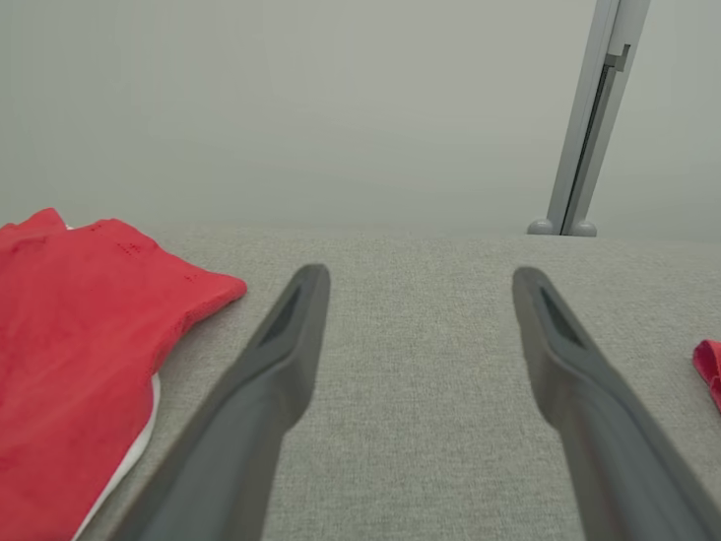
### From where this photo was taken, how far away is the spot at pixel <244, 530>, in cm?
Looks like 6.9 cm.

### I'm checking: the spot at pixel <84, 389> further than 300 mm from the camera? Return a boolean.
false

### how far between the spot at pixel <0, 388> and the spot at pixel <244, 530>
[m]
It's about 0.227 m.

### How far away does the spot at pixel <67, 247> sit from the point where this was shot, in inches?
It's 12.2 in away.

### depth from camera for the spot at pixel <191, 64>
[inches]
Looks like 24.6 in.

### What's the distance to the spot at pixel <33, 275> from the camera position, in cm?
It's 28.8 cm away.

